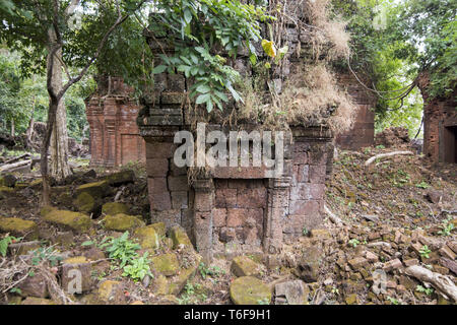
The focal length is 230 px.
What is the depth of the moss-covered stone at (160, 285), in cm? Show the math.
Endpoints: (161, 274), (161, 294)
True span ≈ 23.3 cm
Span in pixels = 294 − 274 = 20 px
Distance from the camera = focal length × true span ÷ span in pixels = 230 × 23.3 ÷ 20 = 267.9 cm
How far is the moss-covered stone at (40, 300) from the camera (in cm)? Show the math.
Endpoints: (21, 302), (56, 303)
True span ≈ 33.1 cm
Span in pixels = √((56 − 21)² + (303 − 302)²) = 35 px
Distance from the camera = focal length × true span ÷ span in pixels = 230 × 33.1 ÷ 35 = 217.5 cm
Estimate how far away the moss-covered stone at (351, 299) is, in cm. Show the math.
Endpoints: (344, 299), (357, 299)
True span ≈ 17.7 cm
Span in pixels = 357 − 344 = 13 px
Distance from the camera = focal length × true span ÷ span in pixels = 230 × 17.7 ÷ 13 = 313.2 cm
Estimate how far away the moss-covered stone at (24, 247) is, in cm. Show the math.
Endpoints: (8, 250), (40, 245)
True span ≈ 37.7 cm
Span in pixels = √((40 − 8)² + (250 − 245)²) = 32 px
Distance from the camera = focal length × true span ÷ span in pixels = 230 × 37.7 ÷ 32 = 271.0 cm
